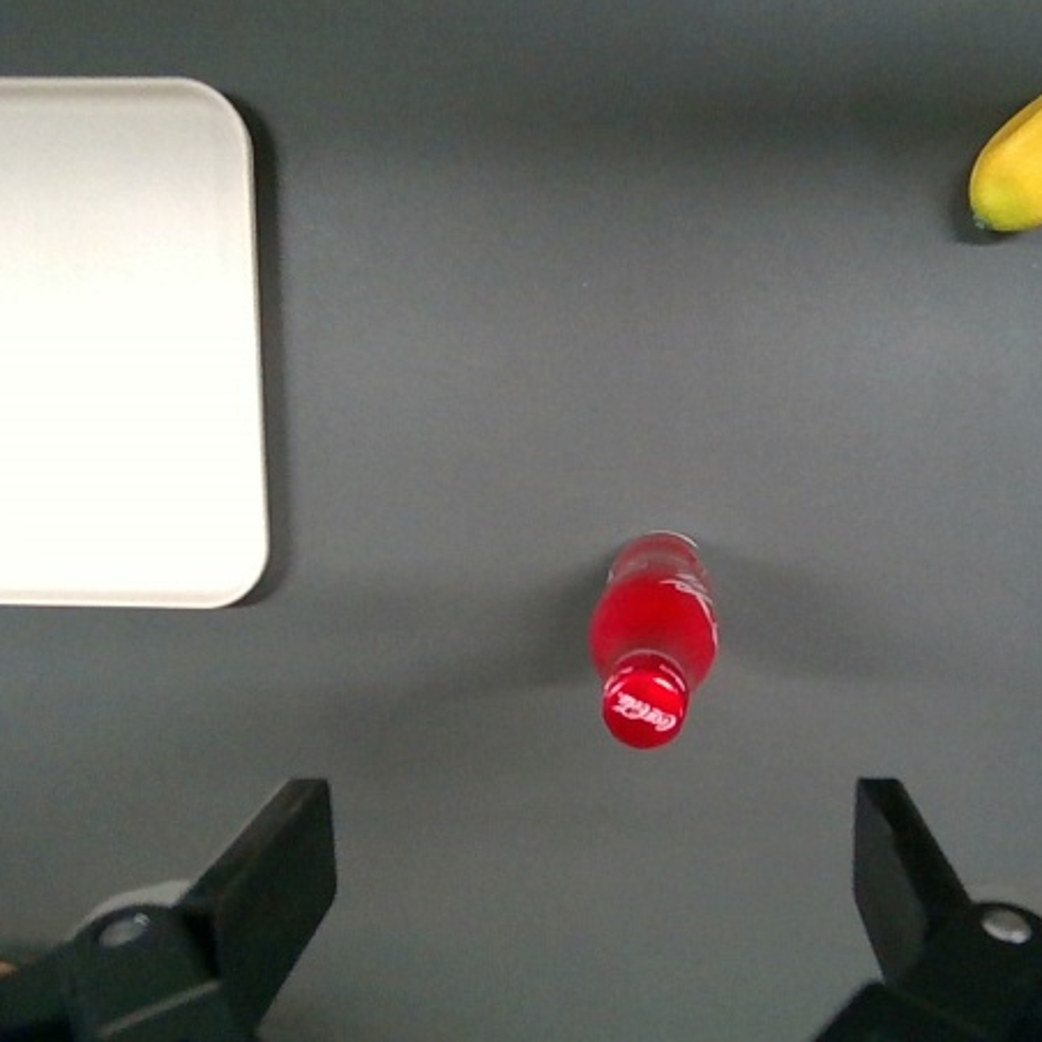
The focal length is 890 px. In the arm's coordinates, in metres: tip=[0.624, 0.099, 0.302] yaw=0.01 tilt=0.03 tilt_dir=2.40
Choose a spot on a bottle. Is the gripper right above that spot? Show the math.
Bottle: at (653, 632)
Where the gripper would land: (638, 527)
Gap right in the picture ≈ 0.009 m
Gap up in the picture ≈ -0.016 m
Picture right, in the arm's axes = (cos(yaw), sin(yaw)) = (cos(0.01), sin(0.01)) = (1.000, 0.010)
Picture up, in the arm's axes = (-sin(yaw), cos(yaw)) = (-0.010, 1.000)
Move = gap right · picture right + gap up · picture up = 0.009 · (1.000, 0.010) + (-0.016) · (-0.010, 1.000) = (0.009, -0.016) m
Target = tip + move = (0.624, 0.099) + (0.009, -0.016) = (0.633, 0.083) m
Length of the move = √(0.009² + (-0.016)²) = 0.018 m
Lined up (within 0.02 m)? 0.018 < 0.02, so yes
